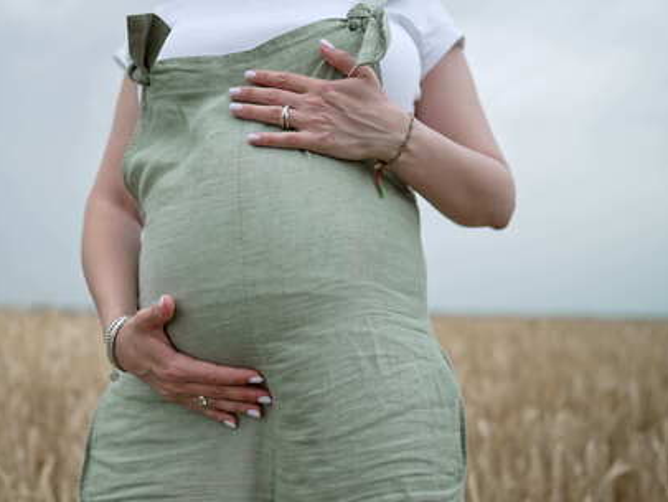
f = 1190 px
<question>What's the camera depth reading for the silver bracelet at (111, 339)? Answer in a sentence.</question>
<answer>From the look of it, the silver bracelet at (111, 339) is 1.23 m from the camera.</answer>
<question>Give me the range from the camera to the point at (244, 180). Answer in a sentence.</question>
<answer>Relative to the camera, the point at (244, 180) sits at a depth of 1.12 m.</answer>
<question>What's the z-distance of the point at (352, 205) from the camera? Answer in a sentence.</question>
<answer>The photo places the point at (352, 205) at a depth of 1.12 m.</answer>
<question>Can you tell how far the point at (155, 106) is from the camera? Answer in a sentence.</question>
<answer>The distance between the lens and the point at (155, 106) is 1.22 m.</answer>
